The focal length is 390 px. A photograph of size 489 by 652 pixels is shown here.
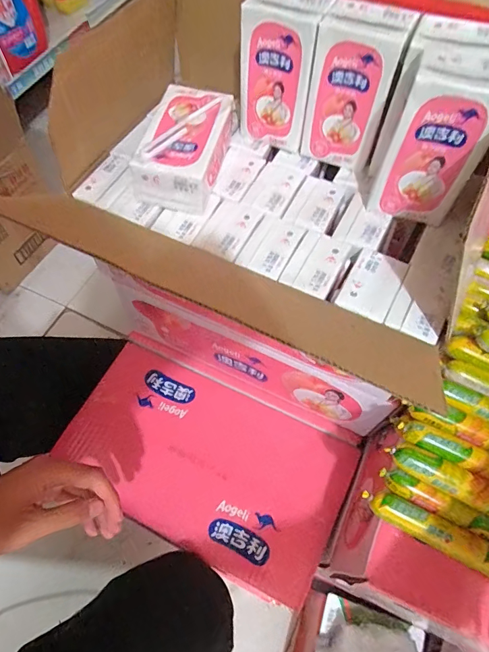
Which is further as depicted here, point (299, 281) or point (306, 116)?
point (306, 116)

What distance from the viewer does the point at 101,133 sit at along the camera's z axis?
411 mm

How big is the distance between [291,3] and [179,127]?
0.124m

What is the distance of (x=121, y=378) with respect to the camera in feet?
1.729

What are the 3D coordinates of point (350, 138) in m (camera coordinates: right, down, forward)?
(0.093, -0.163, 0.387)

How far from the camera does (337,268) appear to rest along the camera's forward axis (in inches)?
13.44

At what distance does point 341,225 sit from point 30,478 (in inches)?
13.37

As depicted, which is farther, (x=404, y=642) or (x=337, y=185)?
(x=404, y=642)

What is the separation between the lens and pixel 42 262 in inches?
41.94

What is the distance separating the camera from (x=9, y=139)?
87.7cm

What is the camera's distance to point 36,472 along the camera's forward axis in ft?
0.964

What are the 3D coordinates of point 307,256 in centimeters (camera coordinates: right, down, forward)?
(5.1, -5.4, 34.8)

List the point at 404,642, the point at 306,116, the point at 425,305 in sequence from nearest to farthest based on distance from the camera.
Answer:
the point at 425,305, the point at 306,116, the point at 404,642

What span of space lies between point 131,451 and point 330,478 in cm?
25.2

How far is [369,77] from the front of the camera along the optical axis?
0.344m

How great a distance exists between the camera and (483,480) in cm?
32.1

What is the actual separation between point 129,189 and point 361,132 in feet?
0.705

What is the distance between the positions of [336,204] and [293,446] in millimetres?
290

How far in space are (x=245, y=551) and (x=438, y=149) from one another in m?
0.423

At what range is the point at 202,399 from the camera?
20.48 inches

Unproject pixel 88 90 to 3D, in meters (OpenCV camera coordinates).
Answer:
(-0.141, -0.203, 0.368)

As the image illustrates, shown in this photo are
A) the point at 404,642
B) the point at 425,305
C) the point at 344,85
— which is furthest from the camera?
the point at 404,642
